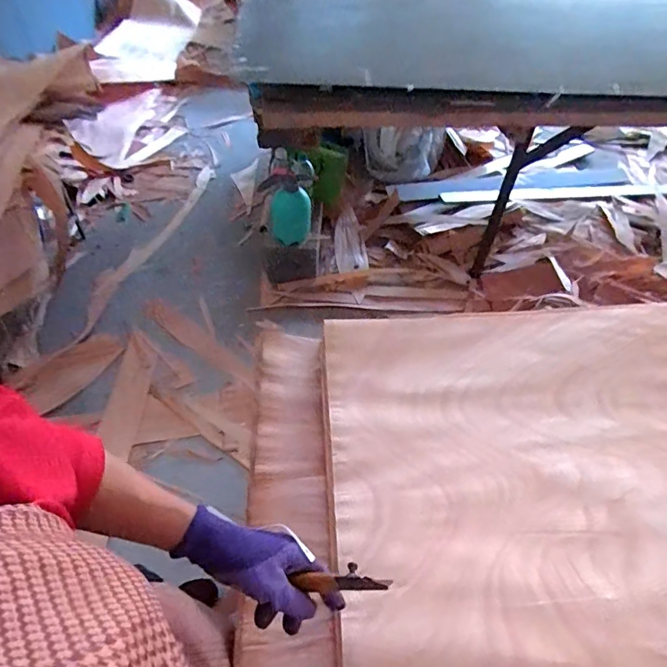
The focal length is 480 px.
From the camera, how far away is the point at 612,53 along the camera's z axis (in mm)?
1690

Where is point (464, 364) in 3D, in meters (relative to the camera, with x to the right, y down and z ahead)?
(0.198, 0.047, 0.716)

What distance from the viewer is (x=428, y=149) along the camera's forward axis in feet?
7.717

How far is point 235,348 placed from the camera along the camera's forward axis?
1654 millimetres

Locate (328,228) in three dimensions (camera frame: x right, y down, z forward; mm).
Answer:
(-20, -432, 1953)

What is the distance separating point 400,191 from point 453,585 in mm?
1810

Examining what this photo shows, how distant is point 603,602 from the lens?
49.5 centimetres

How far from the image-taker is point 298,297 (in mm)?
1815

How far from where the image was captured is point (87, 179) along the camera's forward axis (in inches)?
80.98

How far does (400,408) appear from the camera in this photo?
0.680m

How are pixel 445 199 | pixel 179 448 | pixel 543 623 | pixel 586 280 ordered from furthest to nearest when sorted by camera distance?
pixel 445 199
pixel 586 280
pixel 179 448
pixel 543 623

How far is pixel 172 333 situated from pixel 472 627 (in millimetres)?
1470

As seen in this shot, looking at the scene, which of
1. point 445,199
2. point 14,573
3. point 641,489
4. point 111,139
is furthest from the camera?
point 111,139

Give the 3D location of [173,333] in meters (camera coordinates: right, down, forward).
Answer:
(-0.581, -0.001, 1.732)

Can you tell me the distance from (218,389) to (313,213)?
704 mm

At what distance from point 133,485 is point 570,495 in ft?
1.637

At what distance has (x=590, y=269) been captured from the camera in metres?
1.913

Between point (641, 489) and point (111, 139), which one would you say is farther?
point (111, 139)

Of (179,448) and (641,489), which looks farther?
(179,448)

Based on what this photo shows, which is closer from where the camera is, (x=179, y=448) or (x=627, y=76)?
(x=179, y=448)

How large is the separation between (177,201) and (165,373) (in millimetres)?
962

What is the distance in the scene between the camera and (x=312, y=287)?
6.089 feet

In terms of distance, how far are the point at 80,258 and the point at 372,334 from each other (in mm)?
1699
